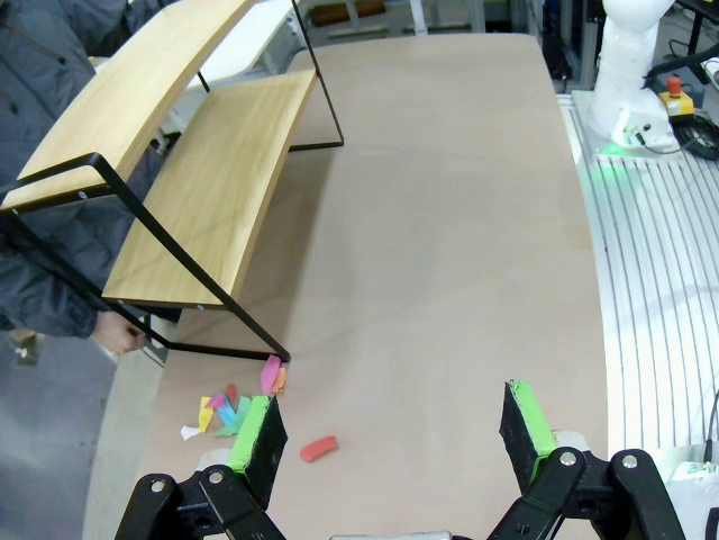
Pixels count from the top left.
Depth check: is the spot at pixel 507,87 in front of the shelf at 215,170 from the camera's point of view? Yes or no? No.
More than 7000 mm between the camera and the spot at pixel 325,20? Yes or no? No.
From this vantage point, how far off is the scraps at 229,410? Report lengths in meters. The camera is 0.492 m from the scraps at 229,410.
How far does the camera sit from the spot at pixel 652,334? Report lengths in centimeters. 54.5 cm or so.
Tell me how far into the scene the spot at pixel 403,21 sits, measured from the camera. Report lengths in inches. 111.1 in from the camera.
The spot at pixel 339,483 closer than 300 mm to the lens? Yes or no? No.
